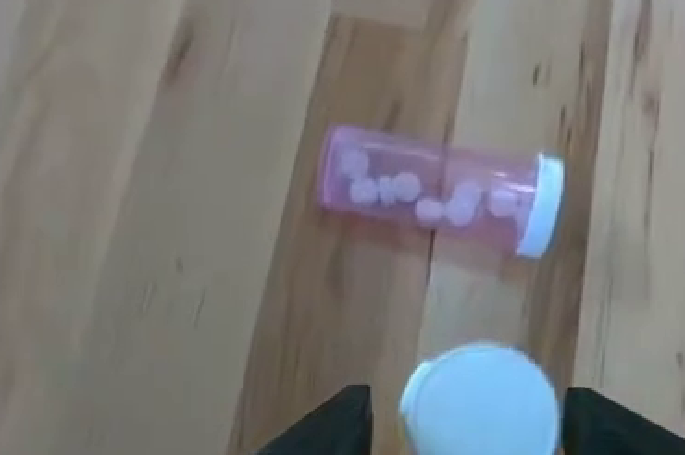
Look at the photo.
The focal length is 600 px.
**Question:** Is the pink medicine bottle at pixel <413, 184> closer to the camera than the white cap at pixel <480, 407>? Answer closer if so, farther if not.
**Answer:** farther

**Question:** Is the gripper positioned right of where the pink medicine bottle at pixel <413, 184> is? (yes/no)
**Answer:** yes

**Question:** On screen, must the white cap at pixel <480, 407> move down or up to reach the pink medicine bottle at pixel <413, 184>?
**Answer:** up

**Question:** which way must the white cap at pixel <480, 407> travel sideways to end up centred in the photo?
**Answer:** left

